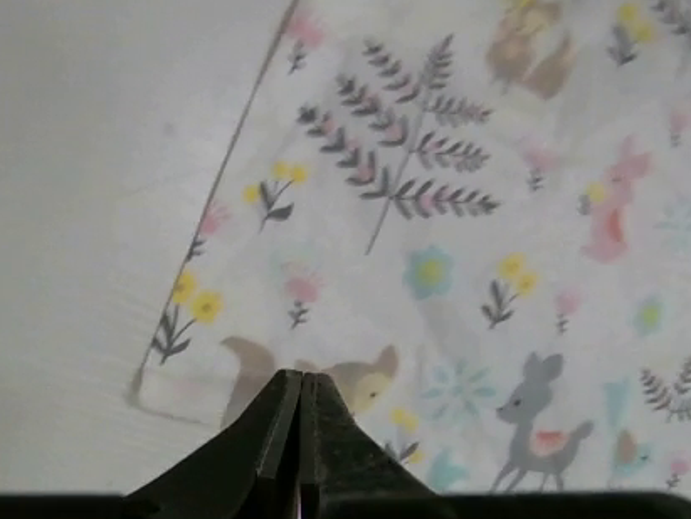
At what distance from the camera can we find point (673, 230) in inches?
16.44

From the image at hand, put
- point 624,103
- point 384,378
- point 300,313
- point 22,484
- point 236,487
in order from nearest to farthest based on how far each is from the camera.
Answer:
point 236,487
point 22,484
point 300,313
point 384,378
point 624,103

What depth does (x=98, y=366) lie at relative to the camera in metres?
0.264

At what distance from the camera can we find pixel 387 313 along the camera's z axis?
1.069 feet

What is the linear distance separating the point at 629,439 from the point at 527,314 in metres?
0.121

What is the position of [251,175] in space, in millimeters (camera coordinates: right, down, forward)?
(-42, -37, 293)

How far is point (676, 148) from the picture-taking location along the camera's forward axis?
1.372ft

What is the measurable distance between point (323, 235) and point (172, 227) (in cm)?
7.0

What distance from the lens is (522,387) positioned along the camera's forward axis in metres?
0.365

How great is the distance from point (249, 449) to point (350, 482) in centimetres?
1.9

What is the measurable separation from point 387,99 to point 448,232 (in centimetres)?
7.3

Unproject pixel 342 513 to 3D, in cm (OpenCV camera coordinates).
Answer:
(0.0, 1.3, 3.2)

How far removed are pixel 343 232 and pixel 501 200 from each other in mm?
95

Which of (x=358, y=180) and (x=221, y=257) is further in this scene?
(x=358, y=180)

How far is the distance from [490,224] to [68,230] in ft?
0.683

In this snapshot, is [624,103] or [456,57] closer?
[456,57]

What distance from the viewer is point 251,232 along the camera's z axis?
0.293m

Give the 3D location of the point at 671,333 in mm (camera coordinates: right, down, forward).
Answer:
(207, 47, 419)

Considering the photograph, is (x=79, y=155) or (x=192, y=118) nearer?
(x=79, y=155)

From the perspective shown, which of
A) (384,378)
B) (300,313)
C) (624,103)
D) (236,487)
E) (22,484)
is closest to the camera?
(236,487)

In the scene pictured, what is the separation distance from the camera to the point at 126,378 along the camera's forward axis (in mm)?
269

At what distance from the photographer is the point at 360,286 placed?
319 mm

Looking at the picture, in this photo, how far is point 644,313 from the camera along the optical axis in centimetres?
40.6
